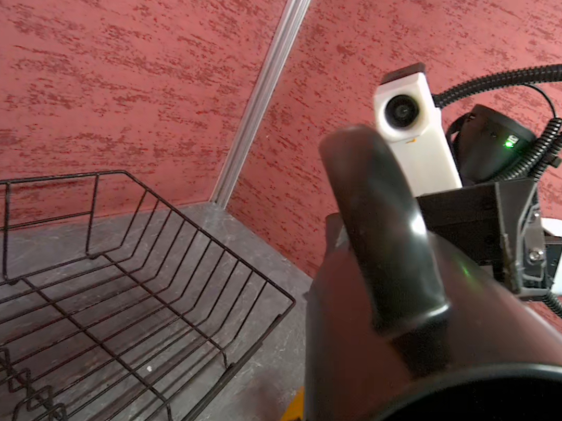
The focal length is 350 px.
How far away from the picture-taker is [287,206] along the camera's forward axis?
2.968 ft

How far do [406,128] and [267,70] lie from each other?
2.290 ft

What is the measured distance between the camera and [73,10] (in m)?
0.479

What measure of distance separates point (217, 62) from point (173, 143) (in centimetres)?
17.4

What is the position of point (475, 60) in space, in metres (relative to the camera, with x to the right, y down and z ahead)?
(0.387, -0.274, 0.679)

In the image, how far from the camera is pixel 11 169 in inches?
20.41

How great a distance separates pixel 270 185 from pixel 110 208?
37.4 centimetres

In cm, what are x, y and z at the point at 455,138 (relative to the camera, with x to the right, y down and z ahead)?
(15.3, -5.8, 29.7)

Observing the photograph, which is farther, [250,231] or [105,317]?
[250,231]

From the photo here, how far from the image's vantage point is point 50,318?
43.8 cm

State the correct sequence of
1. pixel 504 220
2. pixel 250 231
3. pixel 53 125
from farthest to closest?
pixel 250 231
pixel 53 125
pixel 504 220

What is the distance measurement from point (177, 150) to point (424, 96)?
2.085ft

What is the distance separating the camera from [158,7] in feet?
1.858

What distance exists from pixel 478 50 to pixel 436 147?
0.595m

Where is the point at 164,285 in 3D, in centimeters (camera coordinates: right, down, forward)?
(-18.3, 11.5, 57.8)

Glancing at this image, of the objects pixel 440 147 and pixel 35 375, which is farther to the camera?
pixel 35 375

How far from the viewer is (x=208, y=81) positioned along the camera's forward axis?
0.735 metres

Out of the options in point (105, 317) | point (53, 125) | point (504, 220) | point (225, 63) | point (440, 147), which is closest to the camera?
point (504, 220)

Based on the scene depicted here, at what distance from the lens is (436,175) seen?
229 millimetres

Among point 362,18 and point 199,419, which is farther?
point 362,18

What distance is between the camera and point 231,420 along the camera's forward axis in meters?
0.421

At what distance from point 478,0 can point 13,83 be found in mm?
765

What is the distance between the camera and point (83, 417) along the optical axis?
35.7 centimetres
